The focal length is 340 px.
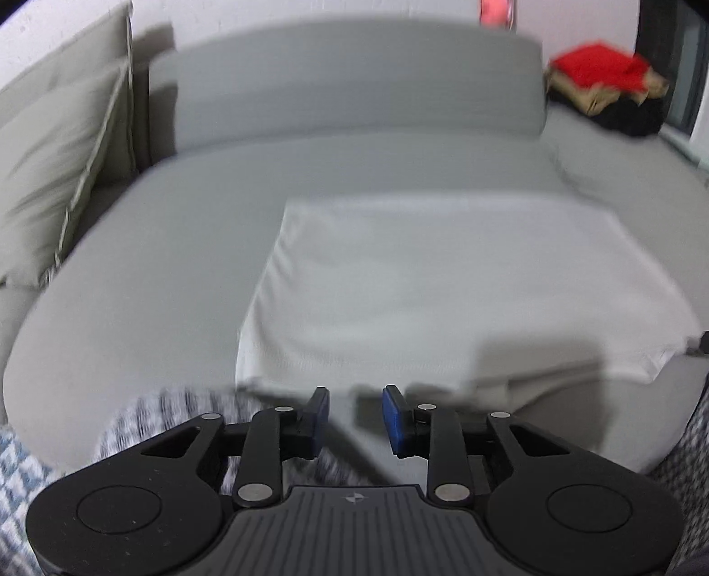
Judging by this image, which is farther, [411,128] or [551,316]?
[411,128]

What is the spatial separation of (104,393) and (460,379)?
26.6cm

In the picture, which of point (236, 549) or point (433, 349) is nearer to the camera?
point (236, 549)

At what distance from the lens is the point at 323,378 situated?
0.199 m

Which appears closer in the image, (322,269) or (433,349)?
(433,349)

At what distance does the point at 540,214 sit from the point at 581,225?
0.174 ft

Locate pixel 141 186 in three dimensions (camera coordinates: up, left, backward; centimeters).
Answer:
(19.5, 39.0, -51.6)

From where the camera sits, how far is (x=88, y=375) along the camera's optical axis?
21.9 cm

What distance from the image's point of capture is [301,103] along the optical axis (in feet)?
1.906

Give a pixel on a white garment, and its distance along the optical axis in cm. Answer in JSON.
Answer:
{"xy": [443, 284], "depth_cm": 25.7}

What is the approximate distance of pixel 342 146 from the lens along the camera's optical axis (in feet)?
1.679

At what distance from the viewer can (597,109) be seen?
46.3 centimetres

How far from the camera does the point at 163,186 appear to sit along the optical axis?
1.625 feet

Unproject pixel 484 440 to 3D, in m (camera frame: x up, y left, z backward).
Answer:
(-0.043, -0.038, -0.085)

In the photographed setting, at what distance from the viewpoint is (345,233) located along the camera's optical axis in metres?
0.318

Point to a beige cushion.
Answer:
(50, 175)

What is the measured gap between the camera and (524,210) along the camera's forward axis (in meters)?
0.355

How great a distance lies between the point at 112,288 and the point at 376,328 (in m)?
0.297

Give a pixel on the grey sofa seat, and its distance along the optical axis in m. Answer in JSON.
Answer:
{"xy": [140, 276], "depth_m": 0.315}

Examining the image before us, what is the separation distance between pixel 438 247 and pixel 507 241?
0.074 m
